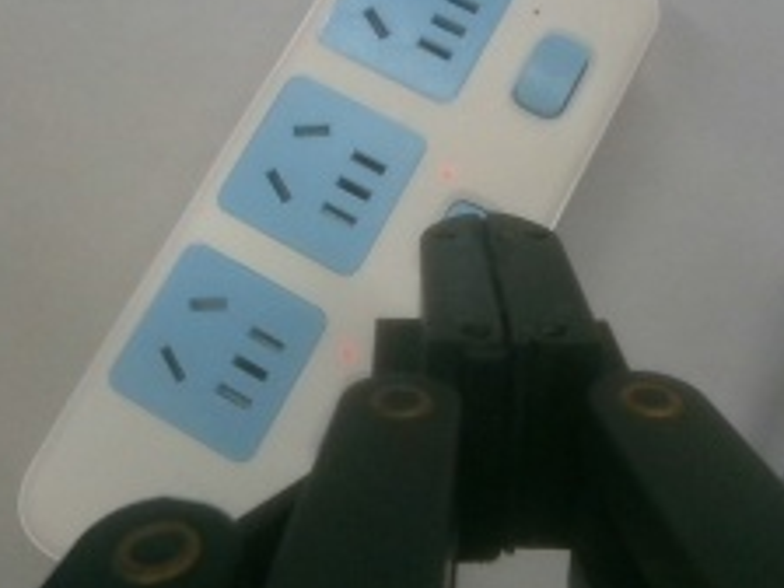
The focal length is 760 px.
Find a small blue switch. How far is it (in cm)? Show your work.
Pixel: (558, 61)
Edge pixels: (532, 113), (569, 37)
Apparent size = √((569 - 532)² + (113 - 37)²) = 85 px
Actual size ≈ 1.9 cm
Distance = focal length · actual size / apparent size = 760 · 1.9 / 85 = 17.0 cm
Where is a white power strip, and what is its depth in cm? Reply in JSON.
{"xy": [439, 96], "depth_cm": 16.4}
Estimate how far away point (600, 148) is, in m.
0.19
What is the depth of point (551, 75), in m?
0.16
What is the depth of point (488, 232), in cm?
11.7
